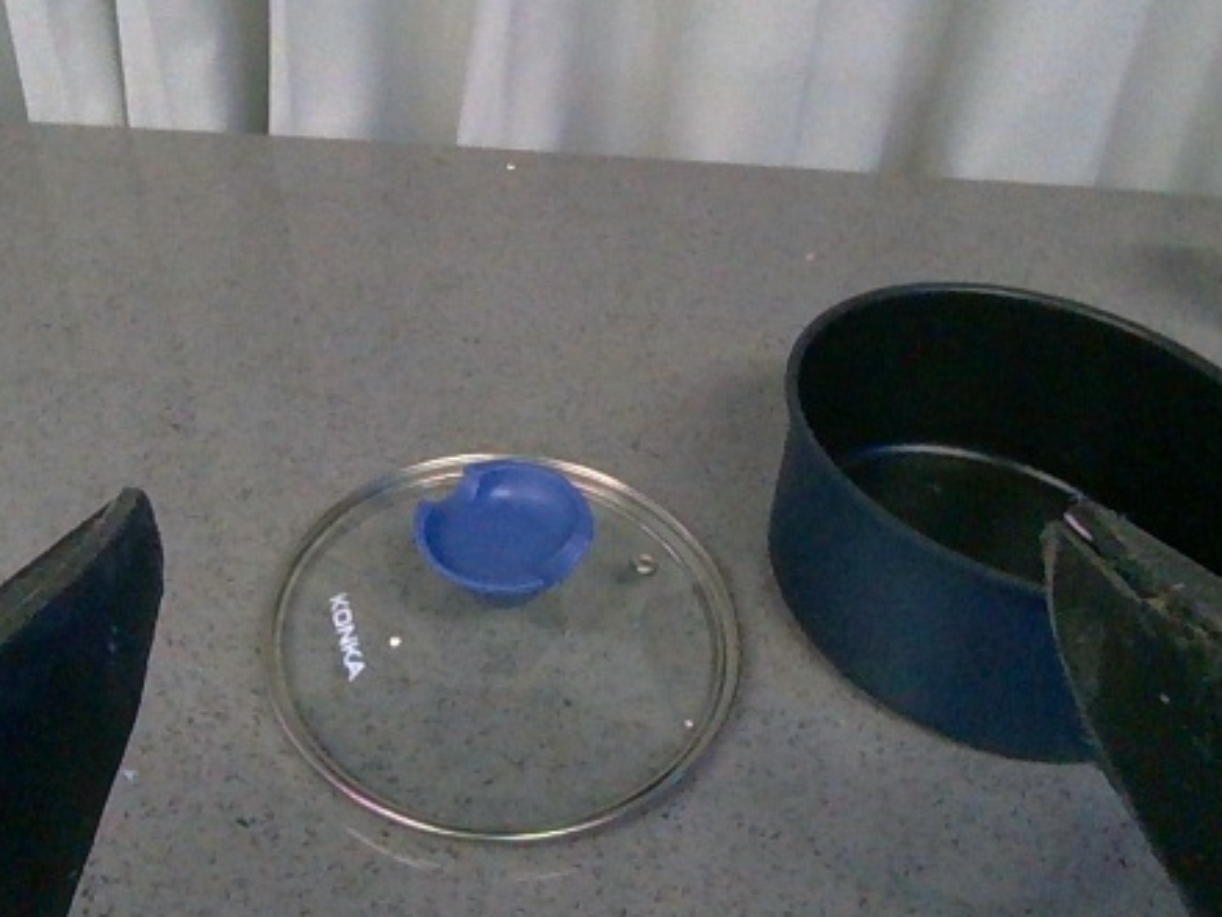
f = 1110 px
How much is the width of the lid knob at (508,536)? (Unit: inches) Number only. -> 2.2
